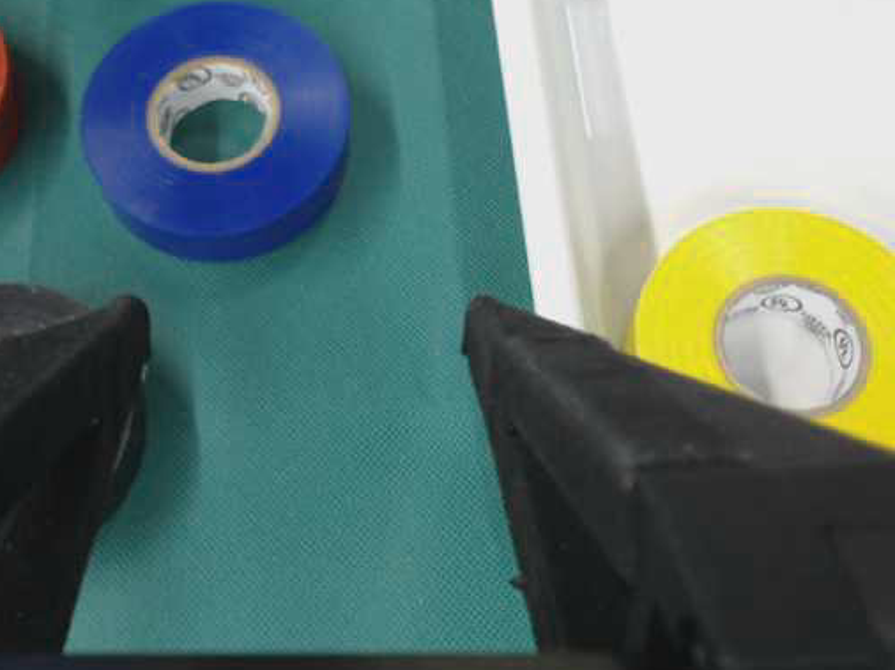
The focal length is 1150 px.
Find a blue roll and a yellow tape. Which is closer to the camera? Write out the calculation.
Blue roll: pixel (193, 57), depth ≈ 32.4 cm
Yellow tape: pixel (798, 266), depth ≈ 28.4 cm
Compare the depths: 28.4 < 32.4
Answer: yellow tape
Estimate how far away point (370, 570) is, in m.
0.283
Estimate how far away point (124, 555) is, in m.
0.289
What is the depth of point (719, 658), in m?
0.079
